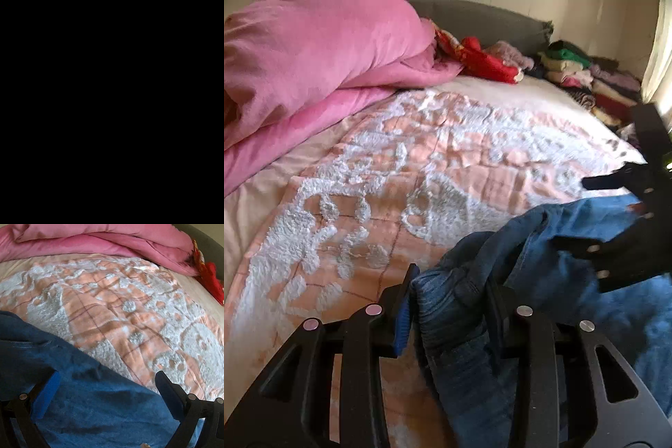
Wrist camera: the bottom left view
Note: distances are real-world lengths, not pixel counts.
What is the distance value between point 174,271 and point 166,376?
23.04 inches

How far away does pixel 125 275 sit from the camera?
0.26 metres

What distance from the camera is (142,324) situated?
17.8 centimetres

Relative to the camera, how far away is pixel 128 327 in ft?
0.53

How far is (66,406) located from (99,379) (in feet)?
0.14

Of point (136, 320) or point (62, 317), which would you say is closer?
point (62, 317)

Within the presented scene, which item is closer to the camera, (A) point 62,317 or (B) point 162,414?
(B) point 162,414

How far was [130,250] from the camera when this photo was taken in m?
0.37

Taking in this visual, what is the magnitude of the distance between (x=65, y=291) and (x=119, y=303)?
90 millimetres

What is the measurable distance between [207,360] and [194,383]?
78mm

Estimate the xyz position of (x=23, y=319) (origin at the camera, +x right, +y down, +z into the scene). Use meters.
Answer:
(-0.133, -0.026, 0.142)

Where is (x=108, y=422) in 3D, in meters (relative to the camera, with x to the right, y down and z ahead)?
(-0.002, 0.088, 0.098)

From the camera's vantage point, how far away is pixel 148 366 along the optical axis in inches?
5.72

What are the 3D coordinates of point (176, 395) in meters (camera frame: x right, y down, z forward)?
(0.047, 0.042, 0.067)

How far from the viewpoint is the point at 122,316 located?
17.3 centimetres

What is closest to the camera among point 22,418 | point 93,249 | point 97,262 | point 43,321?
point 22,418

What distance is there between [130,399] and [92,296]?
0.15 metres

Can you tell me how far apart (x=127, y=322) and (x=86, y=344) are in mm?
67

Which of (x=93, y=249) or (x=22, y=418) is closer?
(x=22, y=418)

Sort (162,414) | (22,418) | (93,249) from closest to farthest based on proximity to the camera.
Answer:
(22,418) → (162,414) → (93,249)

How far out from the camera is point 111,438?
0.291ft

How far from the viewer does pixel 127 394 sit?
0.375 ft

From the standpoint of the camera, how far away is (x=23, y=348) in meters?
0.10
